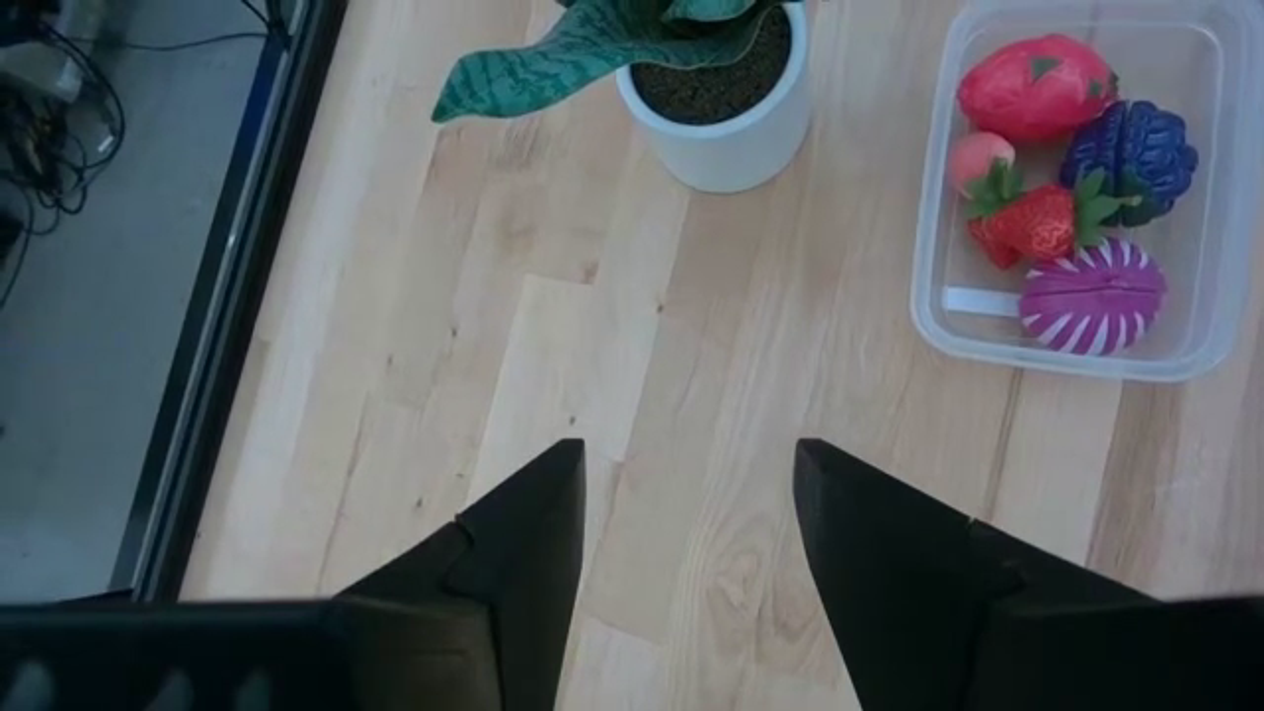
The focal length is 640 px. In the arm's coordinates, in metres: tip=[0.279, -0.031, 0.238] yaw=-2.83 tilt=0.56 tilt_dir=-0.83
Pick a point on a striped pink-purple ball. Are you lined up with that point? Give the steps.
Striped pink-purple ball: at (1091, 303)
Going straight down, the gripper lands at: (774, 465)
Error right in the image: about 0.143 m
Error up in the image: about 0.069 m
Image right, in the arm's axes = (cos(yaw), sin(yaw)) = (cos(-2.83), sin(-2.83)) = (-0.952, -0.307)
Image up, in the arm's axes = (-sin(yaw), cos(yaw)) = (0.307, -0.952)
Move = error right * image right + error up * image up = 0.143 * (-0.952, -0.307) + 0.069 * (0.307, -0.952) = (-0.115, -0.110) m
Goal = tip + move = (0.279, -0.031) + (-0.115, -0.110) = (0.164, -0.141) m
Distance to move = sqrt((-0.115)^2 + (-0.110)^2) = 0.159 m
Lined up (within 0.02 m)? 0.159 >= 0.02, so no
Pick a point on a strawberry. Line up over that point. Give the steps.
Strawberry: at (1037, 89)
Going straight down, the gripper lands at: (774, 465)
Error right in the image: about 0.129 m
Error up in the image: about 0.169 m
Image right, in the arm's axes = (cos(yaw), sin(yaw)) = (cos(-2.83), sin(-2.83)) = (-0.952, -0.307)
Image up, in the arm's axes = (-sin(yaw), cos(yaw)) = (0.307, -0.952)
Move = error right * image right + error up * image up = 0.129 * (-0.952, -0.307) + 0.169 * (0.307, -0.952) = (-0.071, -0.200) m
Goal = tip + move = (0.279, -0.031) + (-0.071, -0.200) = (0.208, -0.231) m
Distance to move = sqrt((-0.071)^2 + (-0.200)^2) = 0.212 m
Already lined up (within 0.02 m)? 0.212 >= 0.02, so no
